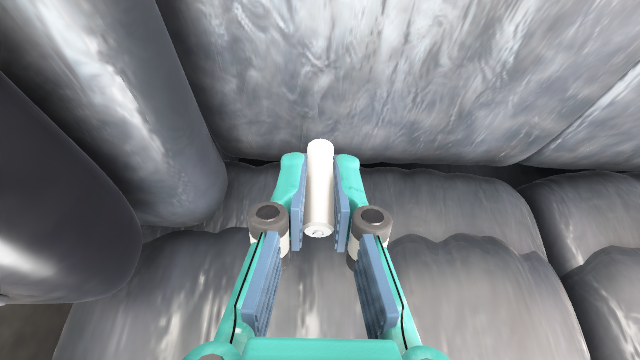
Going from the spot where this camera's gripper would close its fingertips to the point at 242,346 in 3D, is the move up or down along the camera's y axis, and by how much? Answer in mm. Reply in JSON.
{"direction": "down", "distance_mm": 38}

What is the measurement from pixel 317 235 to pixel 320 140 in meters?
0.05

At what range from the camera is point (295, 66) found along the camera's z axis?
301mm

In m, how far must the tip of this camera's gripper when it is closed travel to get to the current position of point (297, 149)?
0.29

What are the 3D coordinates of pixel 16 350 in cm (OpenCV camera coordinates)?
(-39.6, 22.2, 36.2)

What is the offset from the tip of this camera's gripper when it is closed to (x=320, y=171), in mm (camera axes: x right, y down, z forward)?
(1, -9, -7)

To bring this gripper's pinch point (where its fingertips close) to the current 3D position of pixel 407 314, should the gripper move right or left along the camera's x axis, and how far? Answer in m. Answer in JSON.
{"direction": "right", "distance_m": 0.026}

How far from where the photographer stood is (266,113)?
36.0 cm

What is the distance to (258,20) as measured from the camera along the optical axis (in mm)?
264

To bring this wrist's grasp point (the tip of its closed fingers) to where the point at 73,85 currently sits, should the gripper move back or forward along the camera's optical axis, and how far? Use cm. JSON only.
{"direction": "forward", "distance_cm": 4.5}

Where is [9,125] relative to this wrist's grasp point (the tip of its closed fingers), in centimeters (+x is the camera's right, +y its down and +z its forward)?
(-16.4, -3.4, 1.1)

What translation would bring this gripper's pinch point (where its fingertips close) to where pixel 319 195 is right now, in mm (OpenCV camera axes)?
(0, 2, -15)

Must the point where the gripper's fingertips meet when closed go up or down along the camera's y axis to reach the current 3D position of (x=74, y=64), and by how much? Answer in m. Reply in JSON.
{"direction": "up", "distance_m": 0.076}

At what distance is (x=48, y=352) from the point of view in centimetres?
40.7

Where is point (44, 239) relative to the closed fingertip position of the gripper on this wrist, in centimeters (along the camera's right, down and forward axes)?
(-16.8, 3.2, 3.4)

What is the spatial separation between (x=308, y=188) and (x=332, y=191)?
0.036 ft

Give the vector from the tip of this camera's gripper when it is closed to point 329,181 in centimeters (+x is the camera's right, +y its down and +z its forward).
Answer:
(0.5, -0.4, -0.8)

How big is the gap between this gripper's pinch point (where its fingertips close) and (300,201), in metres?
0.03

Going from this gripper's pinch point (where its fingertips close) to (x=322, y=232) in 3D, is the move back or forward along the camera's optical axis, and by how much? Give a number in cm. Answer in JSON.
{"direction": "back", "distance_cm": 1.9}

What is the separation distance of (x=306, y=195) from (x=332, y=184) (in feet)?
0.04
